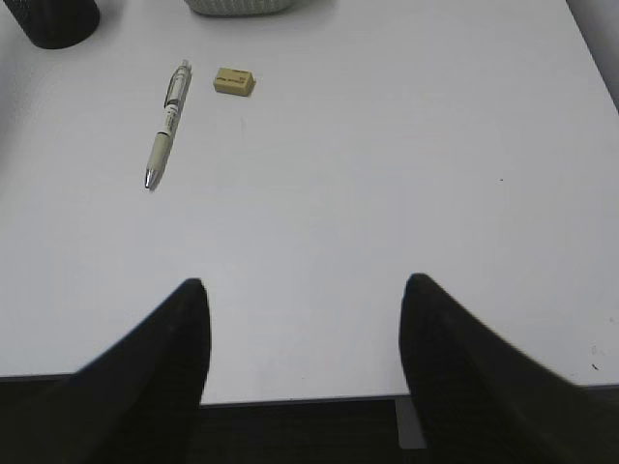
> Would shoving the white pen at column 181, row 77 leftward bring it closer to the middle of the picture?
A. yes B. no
B. no
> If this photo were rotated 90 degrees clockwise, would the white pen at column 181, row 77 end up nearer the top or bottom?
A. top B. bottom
A. top
